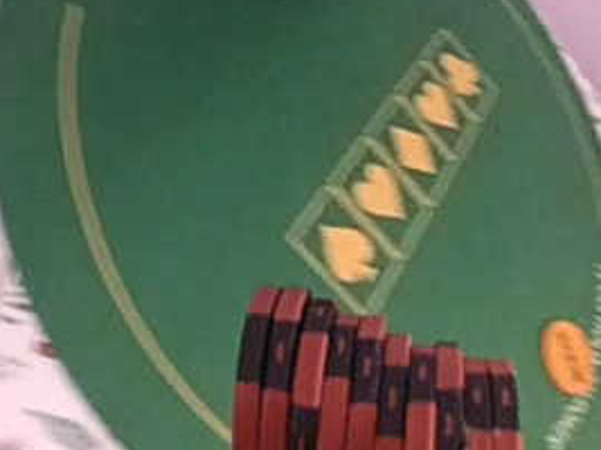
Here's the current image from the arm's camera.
Operator: Relative to the camera, is the spot at <485, 201> farther off than the spot at <595, 19>? Return a boolean.
Robot: False
Operator: Guess how far the spot at <39, 16> is from the lens.
Robot: Approx. 310 mm.
Operator: distance from camera to the spot at <460, 163>?
Robot: Approx. 459 mm.
